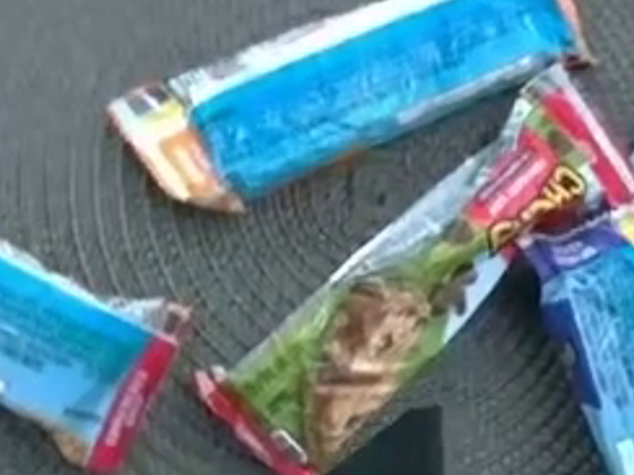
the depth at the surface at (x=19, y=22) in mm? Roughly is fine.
225 millimeters
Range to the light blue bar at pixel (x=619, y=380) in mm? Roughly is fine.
211 millimeters
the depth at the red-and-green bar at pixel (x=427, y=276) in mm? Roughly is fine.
213 millimeters
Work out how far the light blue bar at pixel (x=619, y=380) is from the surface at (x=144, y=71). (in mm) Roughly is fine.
146 millimeters
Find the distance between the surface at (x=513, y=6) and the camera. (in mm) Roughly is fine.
235 millimeters
